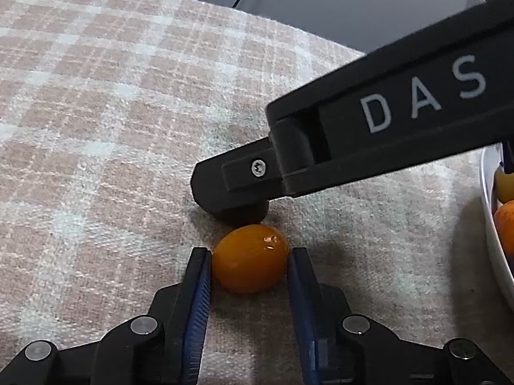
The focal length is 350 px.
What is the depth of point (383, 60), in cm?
4.9
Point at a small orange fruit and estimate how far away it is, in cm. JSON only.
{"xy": [250, 257], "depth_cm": 11.6}
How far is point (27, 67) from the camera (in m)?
0.155
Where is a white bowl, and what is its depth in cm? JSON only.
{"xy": [507, 279], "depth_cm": 12.6}
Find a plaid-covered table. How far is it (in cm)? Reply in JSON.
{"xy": [38, 106], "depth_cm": 14.3}
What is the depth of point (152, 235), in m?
0.126
